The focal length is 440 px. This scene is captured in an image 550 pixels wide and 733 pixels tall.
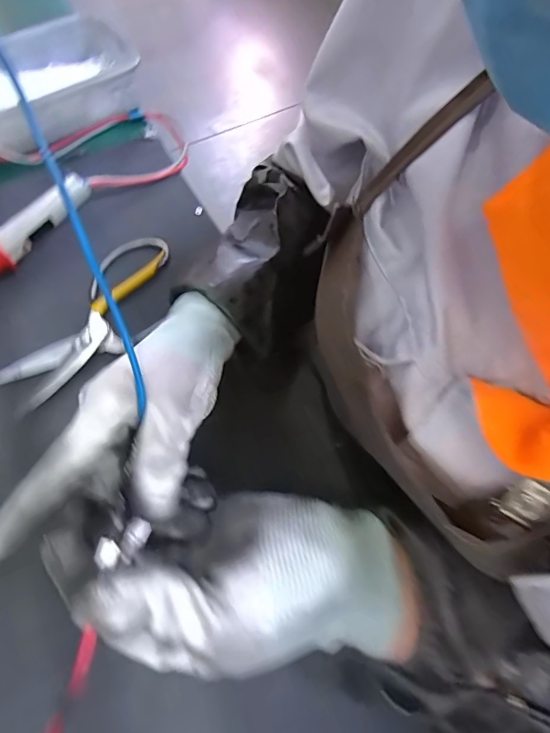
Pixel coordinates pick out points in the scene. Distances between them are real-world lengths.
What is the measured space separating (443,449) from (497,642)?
90 mm

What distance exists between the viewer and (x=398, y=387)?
0.701 feet

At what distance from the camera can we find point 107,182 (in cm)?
43.7

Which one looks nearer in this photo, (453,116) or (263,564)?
(453,116)

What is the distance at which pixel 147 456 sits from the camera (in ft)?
0.739

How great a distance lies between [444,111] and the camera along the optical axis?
17.4 centimetres

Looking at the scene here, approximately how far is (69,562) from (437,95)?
25.4cm

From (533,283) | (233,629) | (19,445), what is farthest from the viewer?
(19,445)

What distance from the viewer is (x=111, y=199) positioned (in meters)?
0.445

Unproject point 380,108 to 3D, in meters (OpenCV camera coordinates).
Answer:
(0.053, -0.129, 0.212)

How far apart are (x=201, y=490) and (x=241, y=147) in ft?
4.923

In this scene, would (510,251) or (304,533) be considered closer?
(510,251)

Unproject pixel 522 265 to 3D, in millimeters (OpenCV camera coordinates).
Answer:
(89, -38, 171)

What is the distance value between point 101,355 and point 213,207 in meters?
1.102

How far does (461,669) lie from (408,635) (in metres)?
0.026

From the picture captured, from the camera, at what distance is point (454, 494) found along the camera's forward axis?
223 millimetres

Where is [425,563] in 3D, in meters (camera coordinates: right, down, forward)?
(0.069, 0.091, 0.241)

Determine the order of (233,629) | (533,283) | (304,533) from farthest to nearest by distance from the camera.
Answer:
(304,533)
(233,629)
(533,283)

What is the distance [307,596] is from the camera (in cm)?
21.8

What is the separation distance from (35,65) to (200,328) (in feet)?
1.726

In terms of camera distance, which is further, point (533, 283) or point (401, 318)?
point (401, 318)

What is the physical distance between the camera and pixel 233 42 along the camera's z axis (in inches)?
74.28

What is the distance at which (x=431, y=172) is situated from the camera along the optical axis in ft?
0.608
